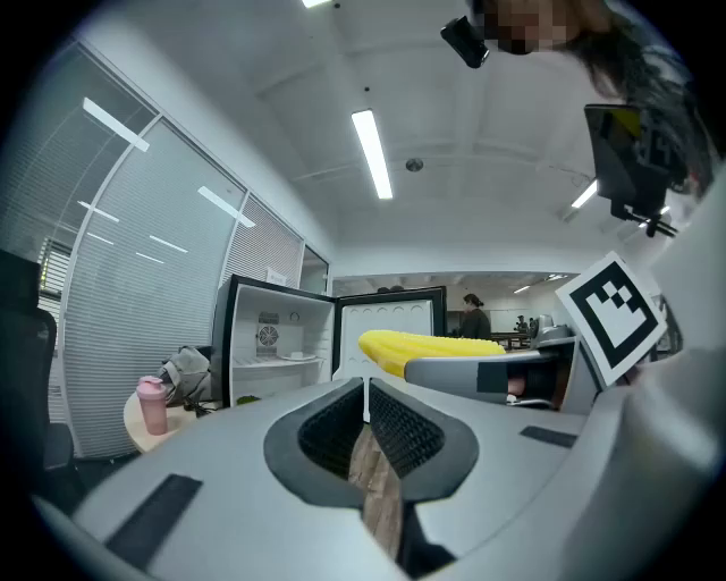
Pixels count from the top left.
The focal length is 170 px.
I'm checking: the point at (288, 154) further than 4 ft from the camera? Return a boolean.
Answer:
true
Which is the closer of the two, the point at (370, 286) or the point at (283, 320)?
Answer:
the point at (283, 320)
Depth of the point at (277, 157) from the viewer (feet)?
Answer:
5.6 ft
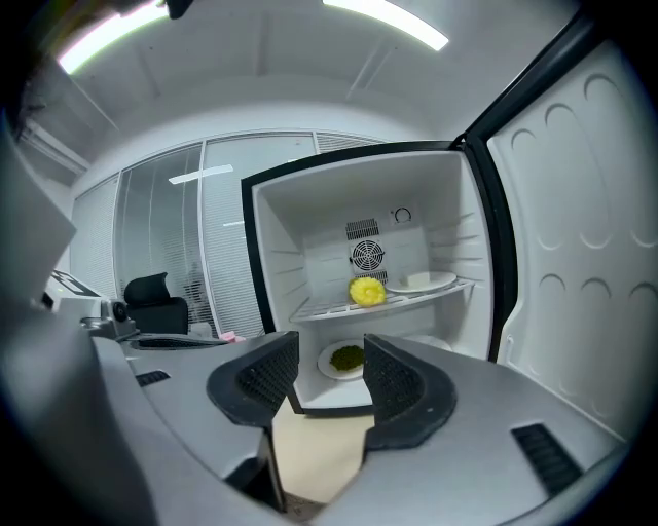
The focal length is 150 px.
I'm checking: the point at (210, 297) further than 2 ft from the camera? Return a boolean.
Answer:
true
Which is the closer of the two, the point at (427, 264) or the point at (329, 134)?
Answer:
the point at (427, 264)
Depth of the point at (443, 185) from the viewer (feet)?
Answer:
0.8 ft
